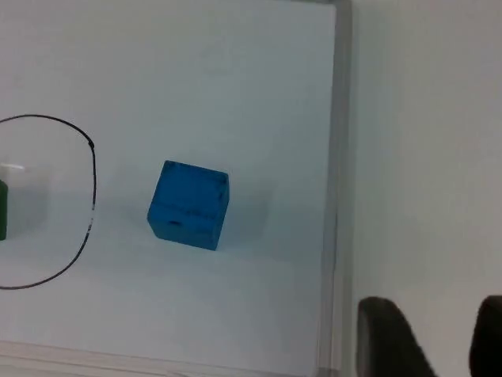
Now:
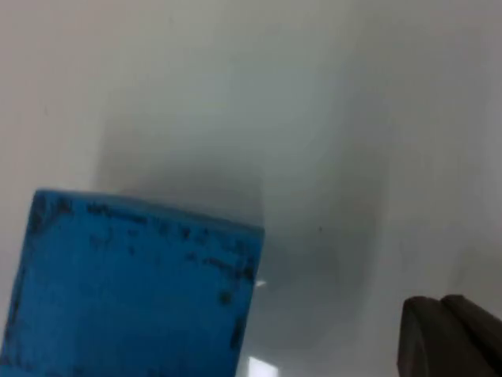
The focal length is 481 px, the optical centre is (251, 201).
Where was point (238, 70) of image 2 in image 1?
[225, 144]
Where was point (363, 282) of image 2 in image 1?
[270, 218]
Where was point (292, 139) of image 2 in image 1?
[244, 167]
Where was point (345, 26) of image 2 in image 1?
[264, 131]
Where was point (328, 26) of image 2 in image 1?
[258, 131]
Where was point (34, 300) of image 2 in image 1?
[162, 189]
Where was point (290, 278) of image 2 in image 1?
[242, 216]
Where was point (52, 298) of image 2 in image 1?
[168, 189]
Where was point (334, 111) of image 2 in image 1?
[260, 158]
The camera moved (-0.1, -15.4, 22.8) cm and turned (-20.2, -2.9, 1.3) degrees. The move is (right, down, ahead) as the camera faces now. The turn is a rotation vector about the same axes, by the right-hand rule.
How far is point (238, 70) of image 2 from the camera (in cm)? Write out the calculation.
Match in image 1: (225, 144)
Lens distortion: small
Without the rotation = (225, 144) rotated by (20.2, 2.9, -1.3) degrees = (245, -43)
Disparity in y = -43 - 70 = -113 px
Pixels from centre = -43 - 201 = -244 px
Depth = (focal length × move down - pixels from centre × move ahead) / disparity = (481 × (-15.4) - (-244) × 22.8) / (-113) = (-7407.4 - (-5563.2)) / (-113) = -1844.2 / (-113) = 16.3 cm
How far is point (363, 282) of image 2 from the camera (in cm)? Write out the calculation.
Match in image 1: (270, 218)
Lens distortion: small
Without the rotation = (270, 218) rotated by (20.2, 2.9, -1.3) degrees = (295, 42)
Disparity in y = 42 - 282 = -240 px
Pixels from centre = 42 - 201 = -159 px
Depth = (focal length × move down - pixels from centre × move ahead) / disparity = (481 × (-15.4) - (-159) × 22.8) / (-240) = (-7407.4 - (-3625.2)) / (-240) = -3782.2 / (-240) = 15.8 cm
